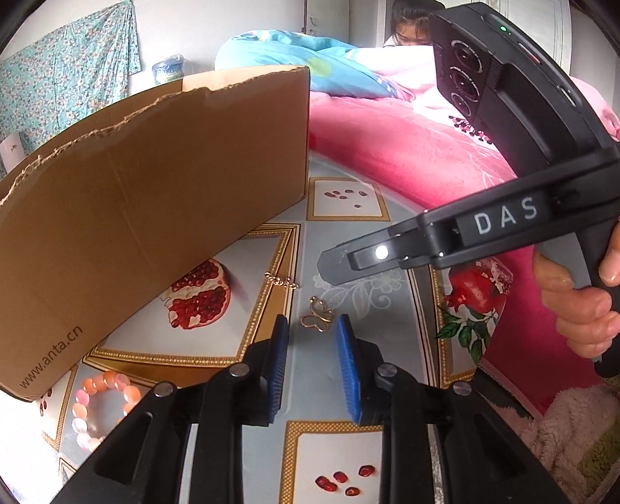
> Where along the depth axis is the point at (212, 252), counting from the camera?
Somewhere near 16.1 centimeters.
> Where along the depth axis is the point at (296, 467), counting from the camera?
Somewhere near 7.6 centimeters.
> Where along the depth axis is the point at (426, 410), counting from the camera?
Somewhere near 6.1 centimeters.
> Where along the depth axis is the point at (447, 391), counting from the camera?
Somewhere near 6.2 centimeters.
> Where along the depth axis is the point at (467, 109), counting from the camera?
Somewhere near 10.4 centimeters.
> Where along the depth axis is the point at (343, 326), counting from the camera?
Somewhere near 10.9 centimeters.
